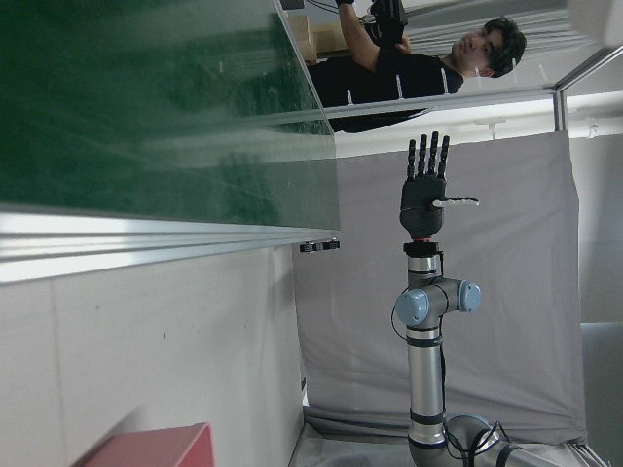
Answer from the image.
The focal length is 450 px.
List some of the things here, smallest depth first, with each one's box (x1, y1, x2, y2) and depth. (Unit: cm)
- red box: [84, 423, 215, 467]; 45.9 cm
- gray curtain: [294, 132, 586, 444]; 147.1 cm

